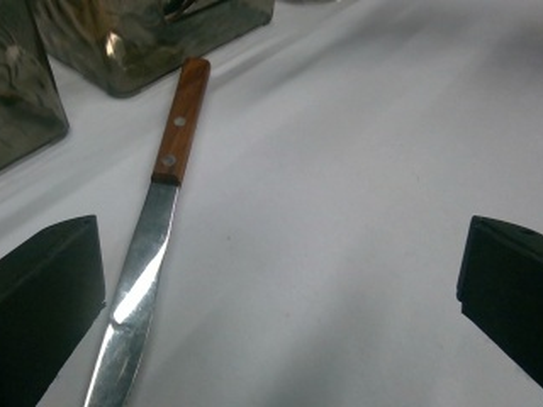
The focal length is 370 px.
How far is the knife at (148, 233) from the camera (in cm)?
15.9
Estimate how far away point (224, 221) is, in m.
0.162
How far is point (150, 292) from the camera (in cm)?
13.6
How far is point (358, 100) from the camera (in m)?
0.228
